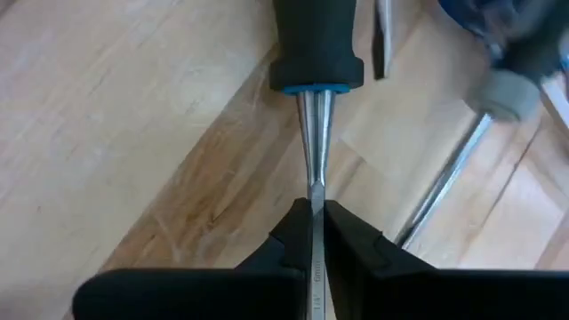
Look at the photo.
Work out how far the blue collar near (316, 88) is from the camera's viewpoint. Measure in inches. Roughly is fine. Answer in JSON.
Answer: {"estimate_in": 4}
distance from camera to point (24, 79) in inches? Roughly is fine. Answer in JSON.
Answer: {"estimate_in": 4}
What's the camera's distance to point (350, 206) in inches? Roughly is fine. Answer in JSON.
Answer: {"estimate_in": 5}
